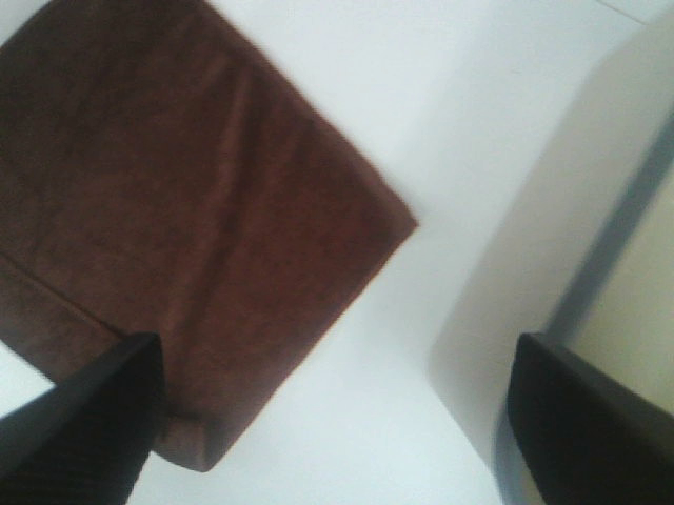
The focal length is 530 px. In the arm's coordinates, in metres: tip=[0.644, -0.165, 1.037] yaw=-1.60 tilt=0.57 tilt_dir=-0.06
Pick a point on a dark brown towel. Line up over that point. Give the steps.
Dark brown towel: pixel (183, 202)
Spot straight below the gripper: (320, 352)
Offset right in the image: about -0.097 m
Offset up in the image: about 0.102 m
Image right, in the arm's axes = (cos(yaw), sin(yaw)) = (cos(-1.60), sin(-1.60)) = (-0.029, -1.000)
Image up, in the arm's axes = (-sin(yaw), cos(yaw)) = (1.000, -0.029)
Move = offset right * image right + offset up * image up = -0.097 * (-0.029, -1.000) + 0.102 * (1.000, -0.029) = (0.105, 0.094) m
New position = tip + move = (0.644, -0.165) + (0.105, 0.094) = (0.749, -0.071) m
Length of the move = sqrt(0.105^2 + 0.094^2) = 0.141 m
Lined up already (within 0.02 m)? 0.141 >= 0.02, so no
